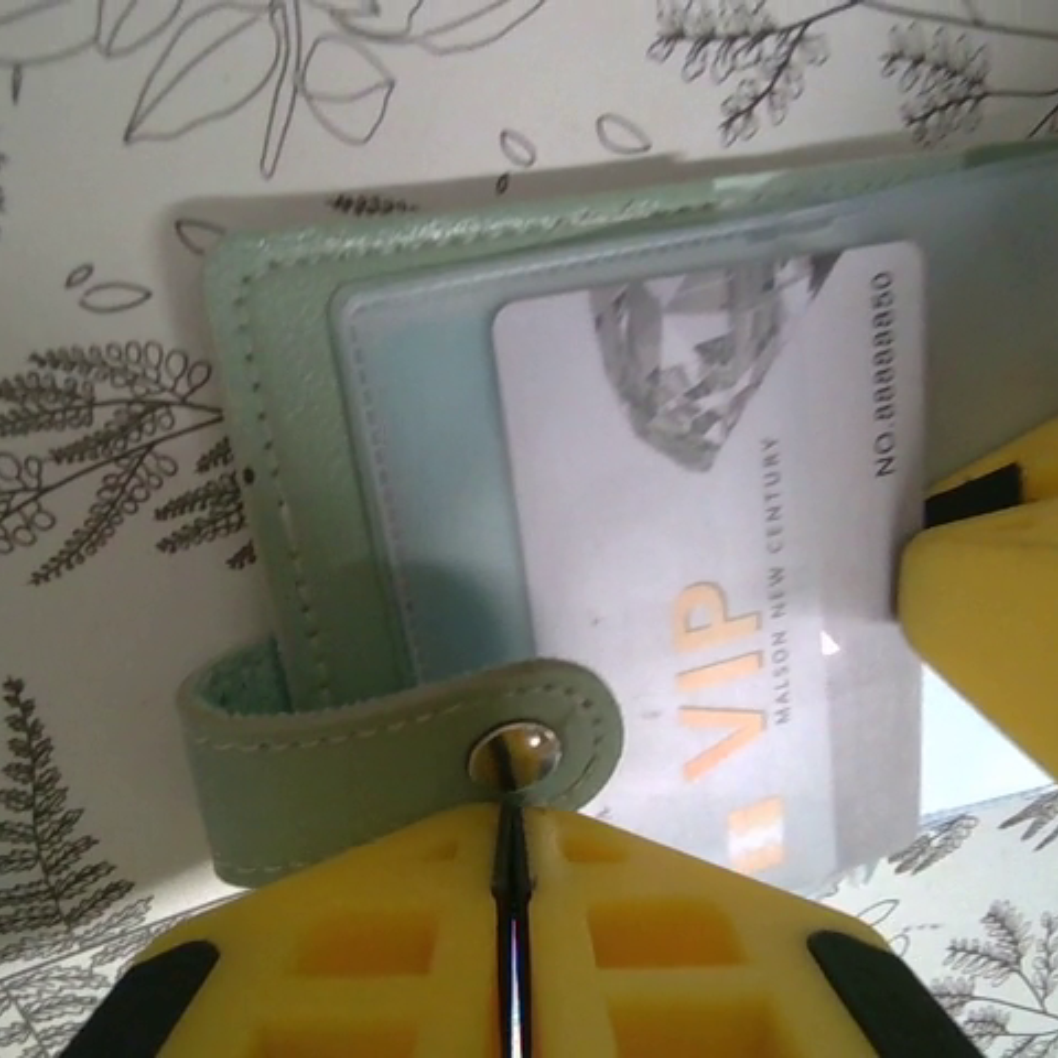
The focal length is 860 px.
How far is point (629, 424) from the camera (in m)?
0.098
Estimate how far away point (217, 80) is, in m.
0.080
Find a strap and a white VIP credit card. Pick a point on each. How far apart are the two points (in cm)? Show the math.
Strap: at (296, 787), depth: about 8.5 cm
White VIP credit card: at (713, 428), depth: about 10.1 cm
Difference across the image: about 5.9 cm
Depth difference = 10.1 - 8.5 = 1.6 cm
Total distance = sqrt(difference across the image^2 + depth difference^2) = sqrt(5.9^2 + 1.6^2) = 6.1 cm
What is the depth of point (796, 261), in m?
0.101
